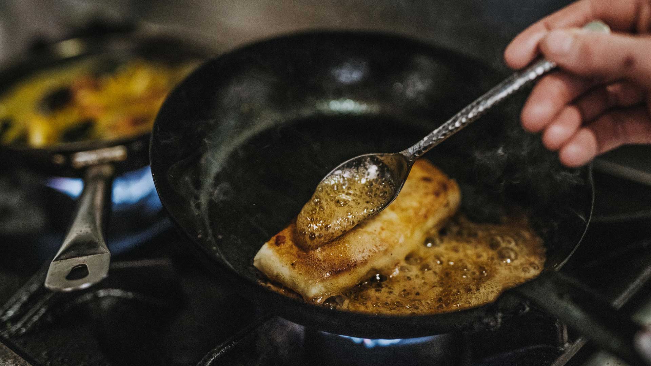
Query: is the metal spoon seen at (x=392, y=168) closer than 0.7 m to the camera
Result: yes
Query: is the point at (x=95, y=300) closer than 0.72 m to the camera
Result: yes
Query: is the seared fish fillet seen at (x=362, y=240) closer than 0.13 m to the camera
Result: no
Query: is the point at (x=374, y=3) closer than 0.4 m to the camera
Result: no
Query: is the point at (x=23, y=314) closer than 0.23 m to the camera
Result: no
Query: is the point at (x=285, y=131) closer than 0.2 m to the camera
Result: no
